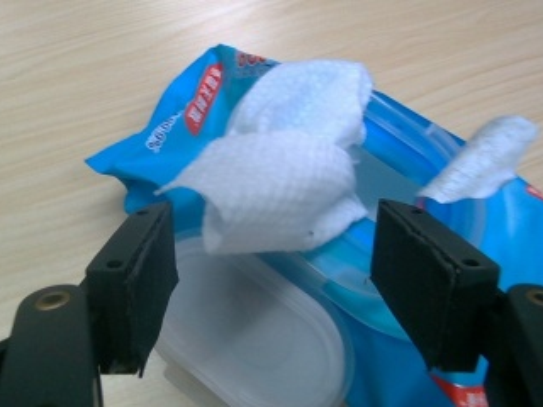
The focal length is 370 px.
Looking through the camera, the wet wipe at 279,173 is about 4 inches away.
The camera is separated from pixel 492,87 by 11 inches.
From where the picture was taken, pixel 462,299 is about 3 inches away.
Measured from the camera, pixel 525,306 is 3 inches away.
